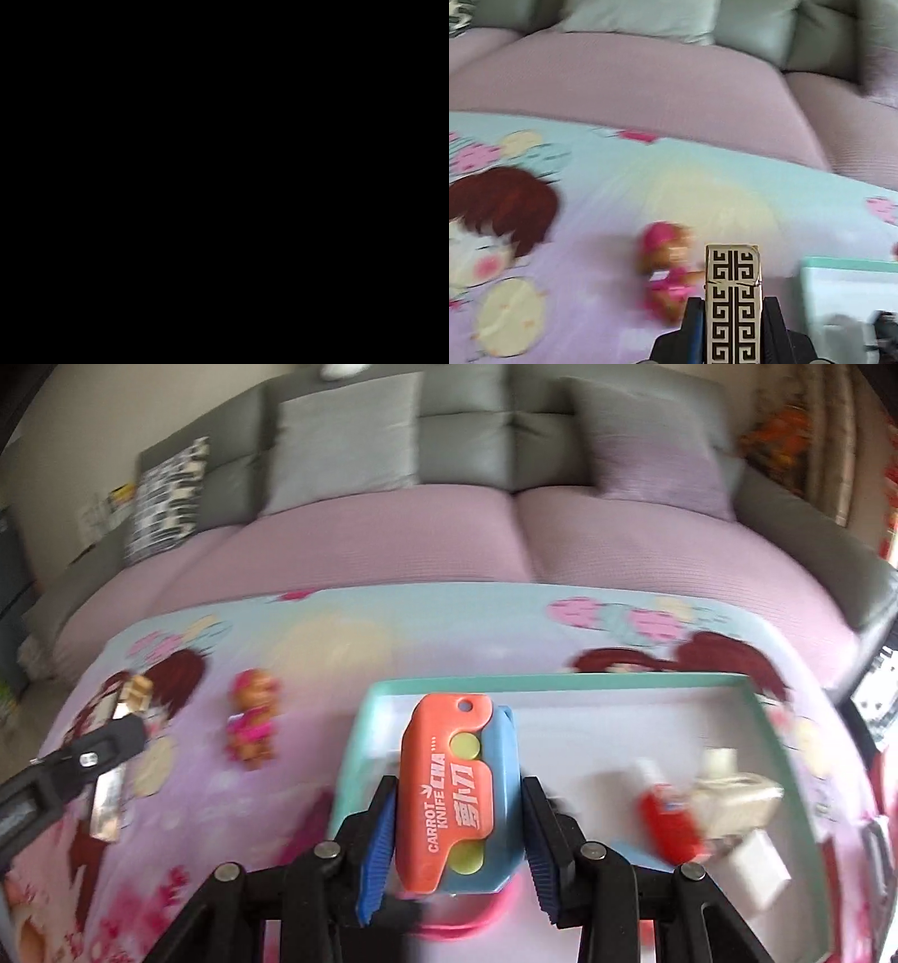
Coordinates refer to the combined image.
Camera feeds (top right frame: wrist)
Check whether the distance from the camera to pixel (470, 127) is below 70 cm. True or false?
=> true
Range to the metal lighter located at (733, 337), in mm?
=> about 94 mm
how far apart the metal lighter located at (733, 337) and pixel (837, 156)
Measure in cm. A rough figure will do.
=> about 52 cm
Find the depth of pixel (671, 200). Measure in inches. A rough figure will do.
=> about 13 in
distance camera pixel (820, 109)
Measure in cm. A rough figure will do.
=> about 67 cm
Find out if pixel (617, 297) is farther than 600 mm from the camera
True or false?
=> false
